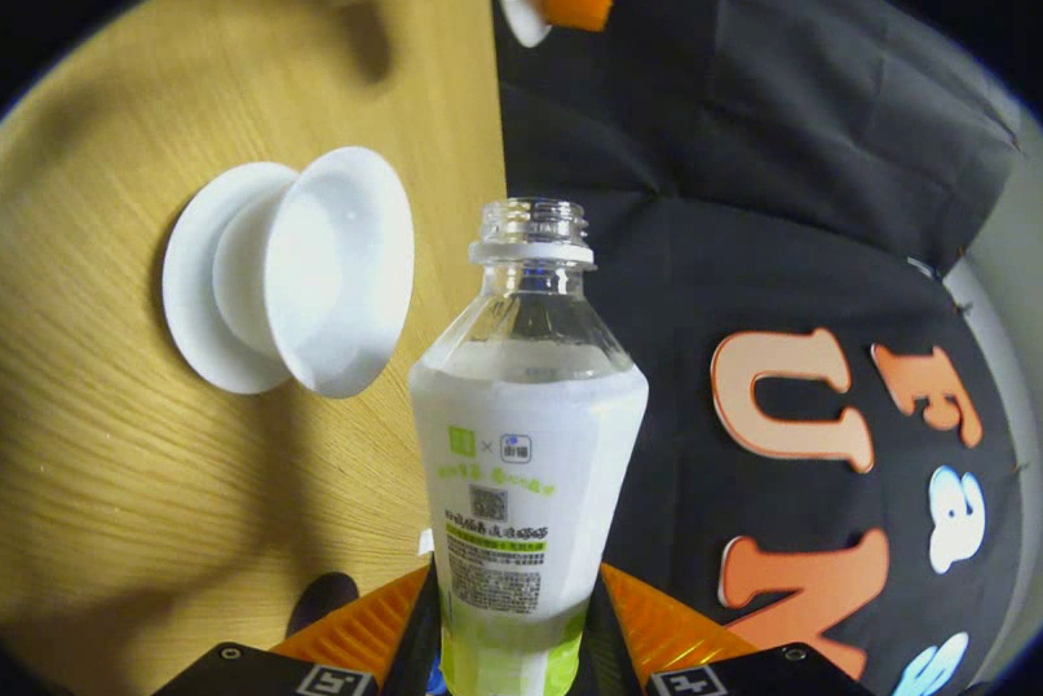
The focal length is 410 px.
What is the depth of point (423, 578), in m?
0.121
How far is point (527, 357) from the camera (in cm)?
8.1
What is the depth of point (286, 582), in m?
0.168
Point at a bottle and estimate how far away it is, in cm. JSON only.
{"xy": [527, 383], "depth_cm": 7.6}
